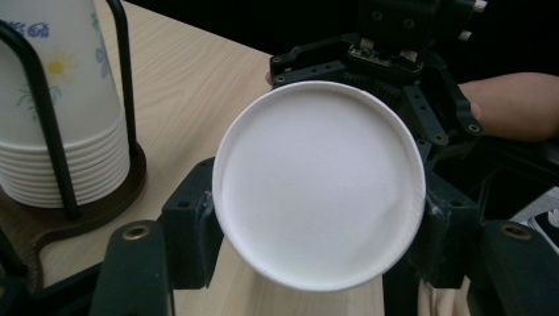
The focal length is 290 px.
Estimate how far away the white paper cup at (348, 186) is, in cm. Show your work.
True size ≈ 5.7 cm
Endpoints: (212, 186), (425, 186)
Size in pixels = 425 − 212 = 213 px
Depth = focal length × true size / size in pixels = 290 × 5.7 / 213 = 7.8 cm
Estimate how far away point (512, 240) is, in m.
0.063
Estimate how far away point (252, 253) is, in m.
0.077
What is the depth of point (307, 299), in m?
0.194
